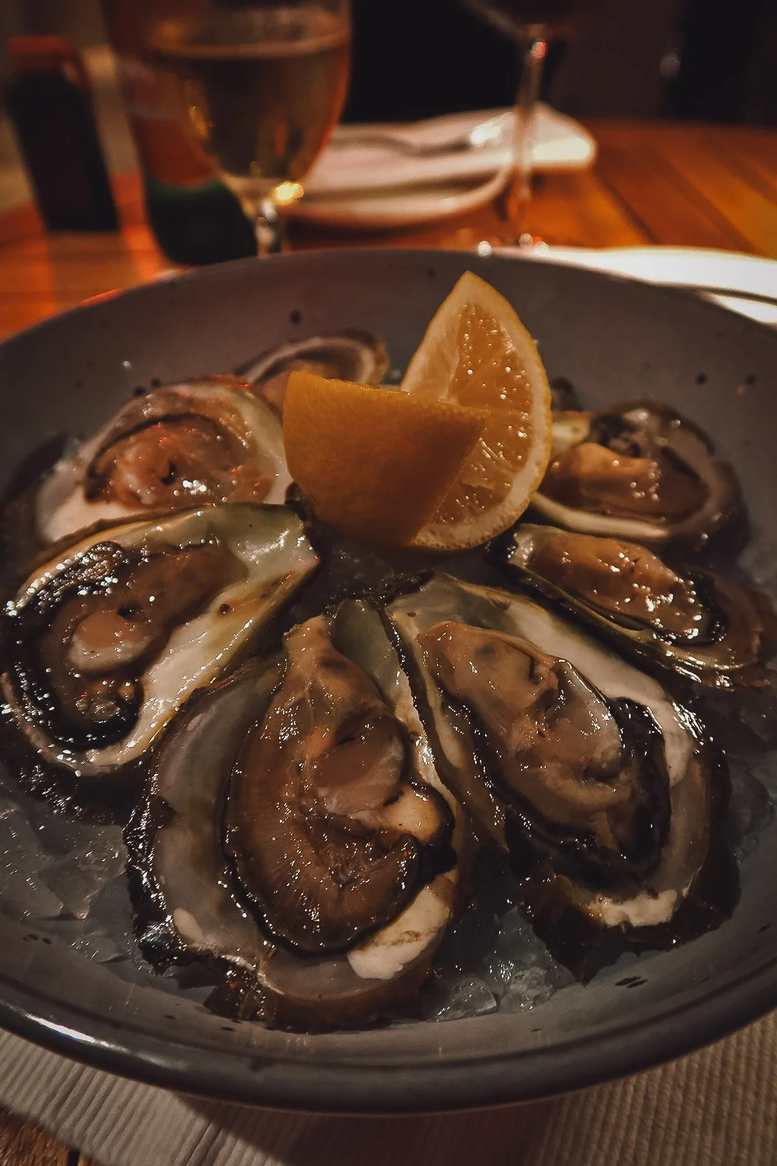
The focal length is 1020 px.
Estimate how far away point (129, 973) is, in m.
0.205
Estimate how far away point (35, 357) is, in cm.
29.9
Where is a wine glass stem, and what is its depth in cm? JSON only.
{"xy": [526, 133], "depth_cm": 46.7}
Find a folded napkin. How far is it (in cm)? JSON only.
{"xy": [445, 167], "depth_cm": 49.0}
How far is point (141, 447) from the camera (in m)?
0.284
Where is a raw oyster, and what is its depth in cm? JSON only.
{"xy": [303, 832], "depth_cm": 22.1}
